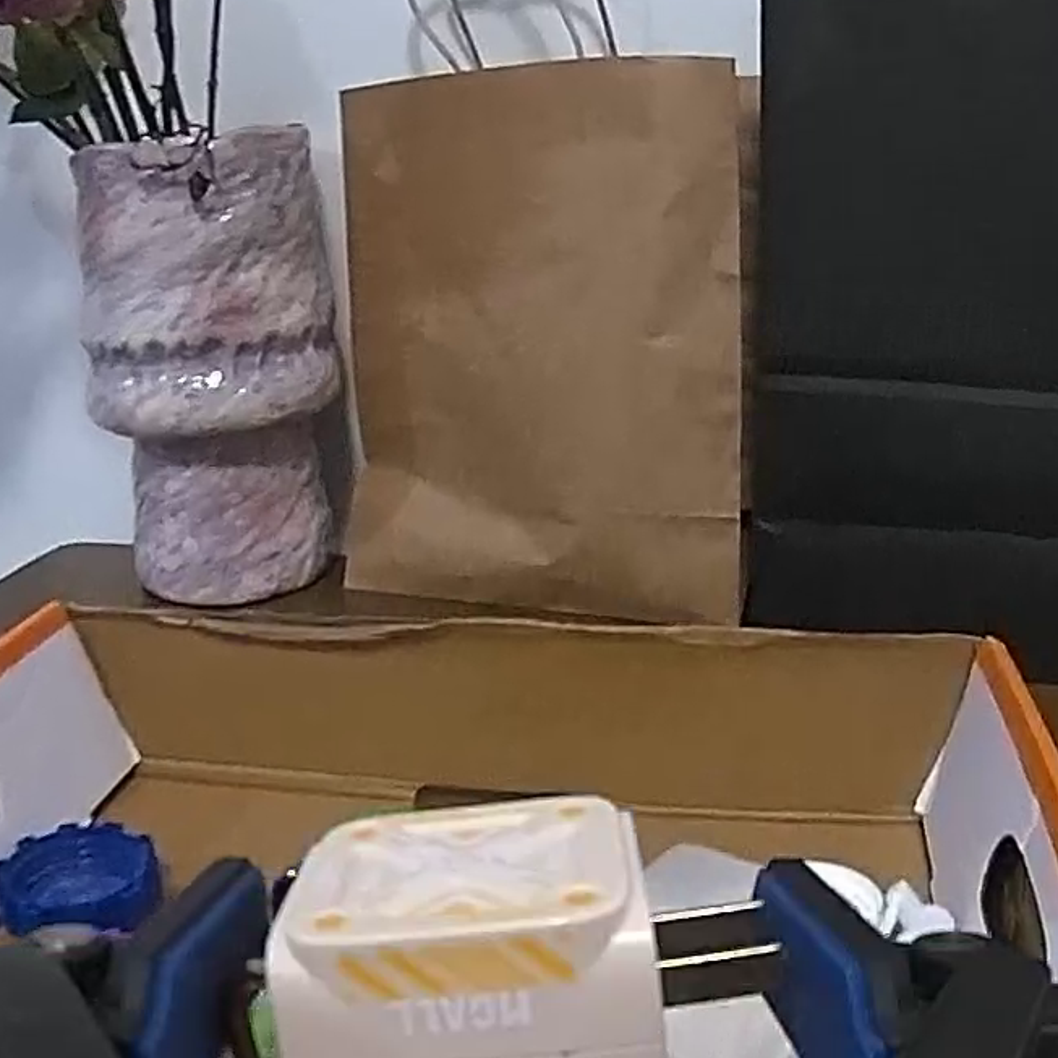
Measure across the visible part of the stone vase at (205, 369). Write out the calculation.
Physical size ≈ 13.0 cm
Opposite edges: (88, 379), (338, 358)
Apparent size = √((338 - 88)² + (379 - 358)²) = 251 px
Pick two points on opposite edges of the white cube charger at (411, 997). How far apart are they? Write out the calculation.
Physical size ≈ 3.8 cm
Opposite edges: (273, 1013), (658, 971)
Apparent size = √((658 - 273)² + (1013 - 971)²) = 387 px
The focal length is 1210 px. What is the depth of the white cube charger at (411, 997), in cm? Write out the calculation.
Distance from the camera = focal length × physical size / apparent size = 1210 × 3.8 / 387 = 11.9 cm
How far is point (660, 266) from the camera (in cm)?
54.6
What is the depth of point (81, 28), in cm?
48.9
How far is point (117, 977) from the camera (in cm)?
10.2
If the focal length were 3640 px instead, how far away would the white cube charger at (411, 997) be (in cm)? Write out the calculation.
Distance from the camera = focal length × physical size / apparent size = 3640 × 3.8 / 387 = 35.7 cm
